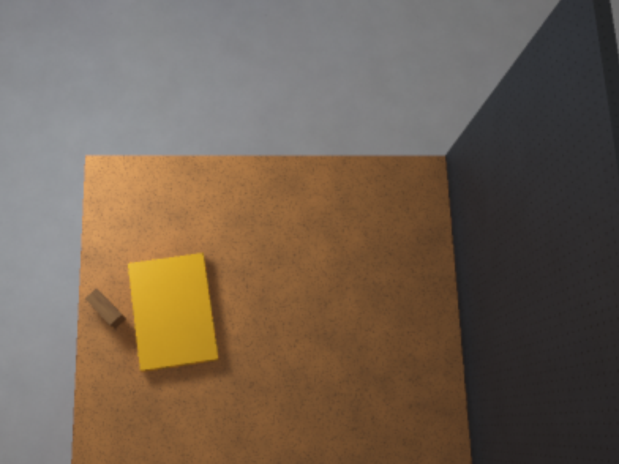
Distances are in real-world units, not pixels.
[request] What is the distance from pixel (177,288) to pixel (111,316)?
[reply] 12 centimetres
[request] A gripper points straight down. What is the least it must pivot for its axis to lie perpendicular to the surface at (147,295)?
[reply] 0°
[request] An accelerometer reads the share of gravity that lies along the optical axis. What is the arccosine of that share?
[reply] 18°
